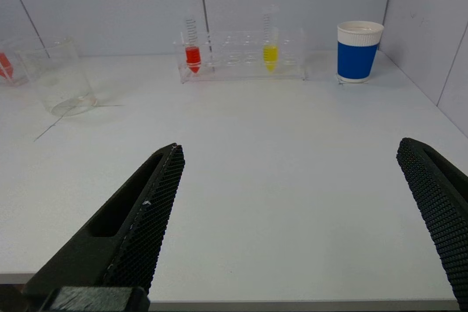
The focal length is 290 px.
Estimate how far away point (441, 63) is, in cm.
43.3
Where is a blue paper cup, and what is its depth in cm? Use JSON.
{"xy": [359, 33], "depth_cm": 46.0}
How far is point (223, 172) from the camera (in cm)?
33.7
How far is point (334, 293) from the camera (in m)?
0.220
